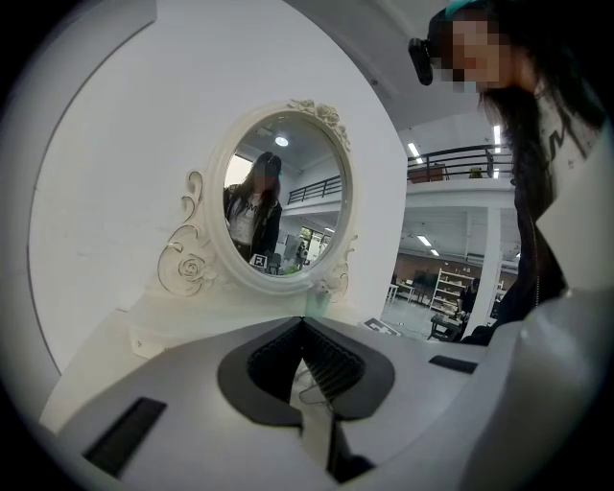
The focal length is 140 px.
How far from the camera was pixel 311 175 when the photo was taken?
19.61 inches

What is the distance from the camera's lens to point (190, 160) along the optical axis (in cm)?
26.8

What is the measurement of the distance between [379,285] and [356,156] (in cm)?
73.8

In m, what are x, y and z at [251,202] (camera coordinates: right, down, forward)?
(-0.147, -0.119, 0.389)

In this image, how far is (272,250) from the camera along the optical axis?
44.9cm

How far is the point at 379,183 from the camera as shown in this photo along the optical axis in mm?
690

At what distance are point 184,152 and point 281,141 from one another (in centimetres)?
28.7

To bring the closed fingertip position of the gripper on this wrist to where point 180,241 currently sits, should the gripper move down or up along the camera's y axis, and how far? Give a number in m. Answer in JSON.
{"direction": "up", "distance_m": 0.062}

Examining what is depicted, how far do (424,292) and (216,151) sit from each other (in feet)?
19.521

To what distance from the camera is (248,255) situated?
0.400 metres

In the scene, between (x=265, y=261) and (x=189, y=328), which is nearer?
(x=189, y=328)

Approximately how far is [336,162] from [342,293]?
1.837 feet

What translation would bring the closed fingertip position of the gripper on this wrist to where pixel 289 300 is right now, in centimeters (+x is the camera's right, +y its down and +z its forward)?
(-5.6, 13.1, 34.9)

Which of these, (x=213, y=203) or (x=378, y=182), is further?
(x=378, y=182)

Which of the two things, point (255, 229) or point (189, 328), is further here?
point (255, 229)

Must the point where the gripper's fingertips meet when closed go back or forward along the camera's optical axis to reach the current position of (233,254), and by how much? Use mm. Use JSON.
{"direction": "forward", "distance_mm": 237}

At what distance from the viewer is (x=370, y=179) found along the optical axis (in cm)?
63.2

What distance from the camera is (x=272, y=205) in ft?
1.414

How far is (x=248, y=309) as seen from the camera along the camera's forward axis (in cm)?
38.3

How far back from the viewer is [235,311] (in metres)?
0.355

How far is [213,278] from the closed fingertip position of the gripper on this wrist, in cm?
32.9

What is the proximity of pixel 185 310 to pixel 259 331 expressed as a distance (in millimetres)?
331

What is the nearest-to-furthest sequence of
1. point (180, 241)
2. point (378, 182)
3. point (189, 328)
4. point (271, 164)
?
point (189, 328) < point (180, 241) < point (271, 164) < point (378, 182)

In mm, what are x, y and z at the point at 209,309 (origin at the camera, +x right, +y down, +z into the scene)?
(-243, 167, 318)

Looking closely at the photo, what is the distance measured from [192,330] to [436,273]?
5.945 m

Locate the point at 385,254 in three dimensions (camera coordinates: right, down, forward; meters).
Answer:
(0.499, 0.060, 0.822)

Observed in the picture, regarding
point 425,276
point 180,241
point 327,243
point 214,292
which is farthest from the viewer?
point 425,276
